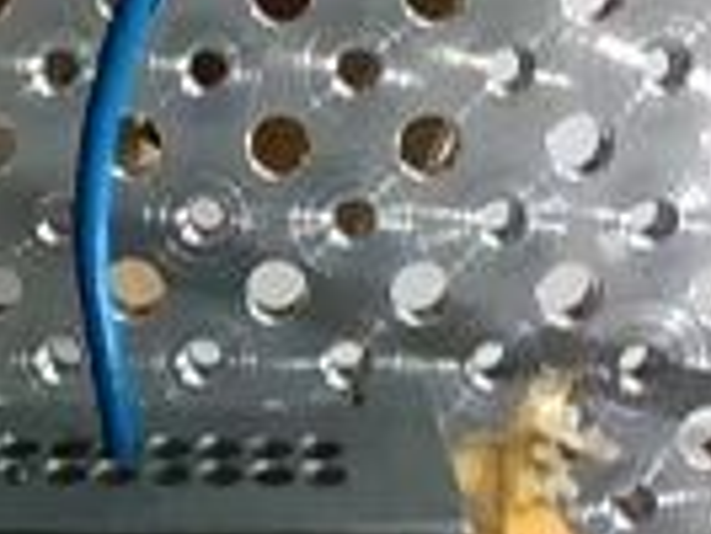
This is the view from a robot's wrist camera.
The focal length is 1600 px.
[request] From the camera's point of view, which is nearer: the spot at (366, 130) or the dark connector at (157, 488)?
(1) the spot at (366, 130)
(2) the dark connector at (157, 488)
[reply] (2) the dark connector at (157, 488)
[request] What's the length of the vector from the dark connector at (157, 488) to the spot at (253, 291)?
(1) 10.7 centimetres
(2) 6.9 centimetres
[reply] (1) 10.7 centimetres
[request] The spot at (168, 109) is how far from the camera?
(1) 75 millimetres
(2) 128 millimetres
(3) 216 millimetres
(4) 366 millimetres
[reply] (3) 216 millimetres
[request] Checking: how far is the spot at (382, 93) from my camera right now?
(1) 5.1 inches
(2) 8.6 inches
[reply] (2) 8.6 inches
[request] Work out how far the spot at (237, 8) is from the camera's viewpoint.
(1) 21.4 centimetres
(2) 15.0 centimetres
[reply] (1) 21.4 centimetres
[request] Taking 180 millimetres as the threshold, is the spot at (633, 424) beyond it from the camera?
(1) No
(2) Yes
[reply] (2) Yes
